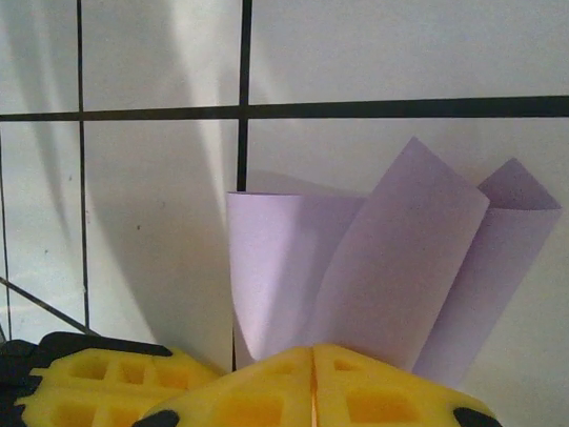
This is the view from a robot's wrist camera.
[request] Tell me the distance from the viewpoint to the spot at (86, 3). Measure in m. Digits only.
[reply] 0.174
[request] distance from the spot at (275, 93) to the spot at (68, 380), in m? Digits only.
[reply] 0.100
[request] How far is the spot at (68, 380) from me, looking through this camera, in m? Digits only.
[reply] 0.120
